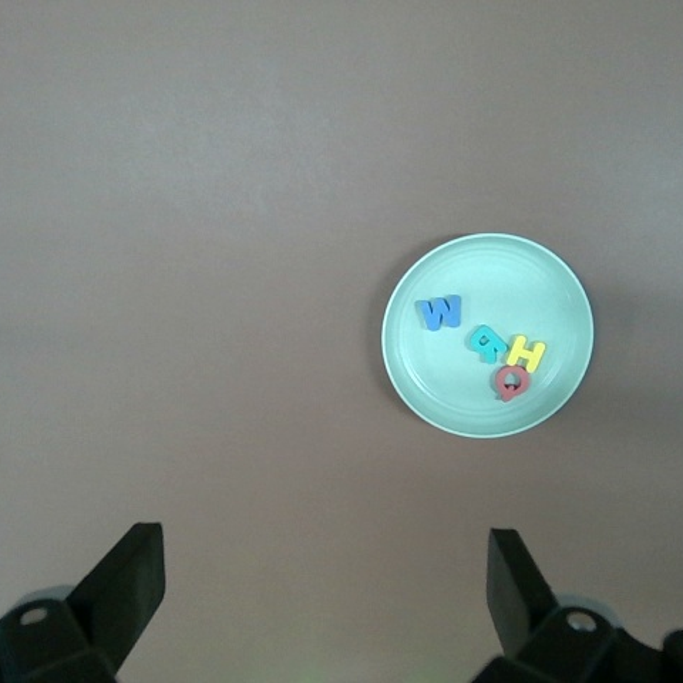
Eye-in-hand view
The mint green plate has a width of 20 cm.
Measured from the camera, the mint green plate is 54 cm away.
